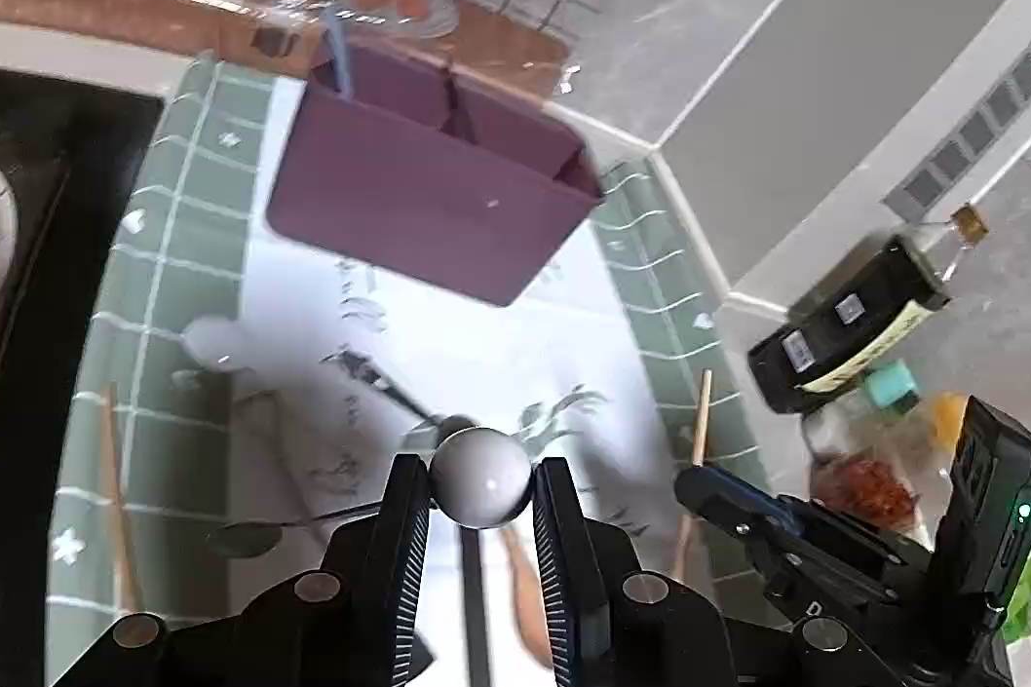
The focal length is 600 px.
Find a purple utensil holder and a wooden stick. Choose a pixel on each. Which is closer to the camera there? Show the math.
Purple utensil holder: at (434, 177), depth ≈ 33.0 cm
Wooden stick: at (125, 578), depth ≈ 20.1 cm
Comparison: 20.1 < 33.0
Answer: wooden stick
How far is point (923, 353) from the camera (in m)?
0.476
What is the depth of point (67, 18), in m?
0.357
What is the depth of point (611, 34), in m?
0.490
